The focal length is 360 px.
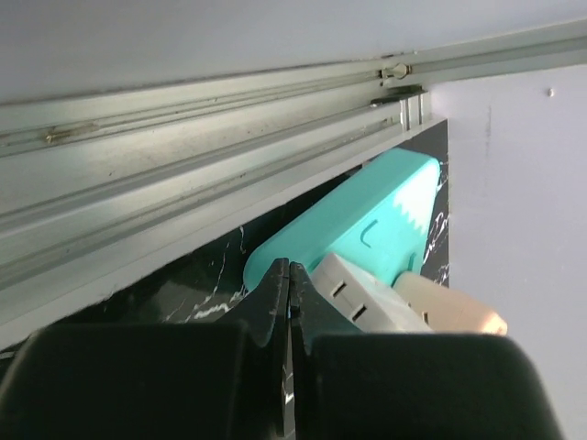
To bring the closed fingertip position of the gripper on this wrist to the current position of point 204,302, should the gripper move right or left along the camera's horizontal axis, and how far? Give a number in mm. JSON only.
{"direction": "left", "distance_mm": 38}

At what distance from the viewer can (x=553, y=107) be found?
0.310 metres

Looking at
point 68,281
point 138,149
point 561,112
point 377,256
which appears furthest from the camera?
point 561,112

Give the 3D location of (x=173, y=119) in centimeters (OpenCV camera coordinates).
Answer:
(-6.2, -5.3, 18.3)

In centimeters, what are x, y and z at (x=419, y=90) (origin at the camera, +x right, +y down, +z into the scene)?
(12.4, -13.3, 35.5)

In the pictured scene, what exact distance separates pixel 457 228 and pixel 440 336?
412 mm

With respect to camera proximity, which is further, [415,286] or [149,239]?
[415,286]

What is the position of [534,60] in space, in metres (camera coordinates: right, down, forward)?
(0.192, -0.131, 0.284)

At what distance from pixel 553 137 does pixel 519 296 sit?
0.573 ft

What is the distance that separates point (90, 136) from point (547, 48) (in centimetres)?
32.0

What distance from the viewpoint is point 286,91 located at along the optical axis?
0.808ft

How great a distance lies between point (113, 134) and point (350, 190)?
0.120m

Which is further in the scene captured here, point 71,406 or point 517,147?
point 517,147

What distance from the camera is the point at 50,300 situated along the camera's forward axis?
114 millimetres

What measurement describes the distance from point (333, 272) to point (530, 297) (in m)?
0.344

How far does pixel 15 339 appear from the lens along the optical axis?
10.8 centimetres

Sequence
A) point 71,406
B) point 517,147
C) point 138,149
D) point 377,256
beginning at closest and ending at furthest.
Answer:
1. point 71,406
2. point 138,149
3. point 377,256
4. point 517,147

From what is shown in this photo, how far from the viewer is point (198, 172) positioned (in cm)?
16.5

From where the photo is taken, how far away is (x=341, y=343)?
39 millimetres

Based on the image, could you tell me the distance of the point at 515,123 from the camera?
1.093ft

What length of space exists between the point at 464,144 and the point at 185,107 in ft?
0.973

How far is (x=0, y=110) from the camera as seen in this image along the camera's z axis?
13.3cm

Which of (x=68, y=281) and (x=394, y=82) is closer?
(x=68, y=281)

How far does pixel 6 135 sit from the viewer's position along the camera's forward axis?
0.135 meters

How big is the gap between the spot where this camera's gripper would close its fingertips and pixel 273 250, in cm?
2.1

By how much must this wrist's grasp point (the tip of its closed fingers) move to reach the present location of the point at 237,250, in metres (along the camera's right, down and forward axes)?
(-0.026, -0.006, 0.022)

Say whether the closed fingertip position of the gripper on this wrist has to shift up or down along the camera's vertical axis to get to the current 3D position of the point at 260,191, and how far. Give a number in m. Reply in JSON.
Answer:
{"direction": "up", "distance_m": 0.036}
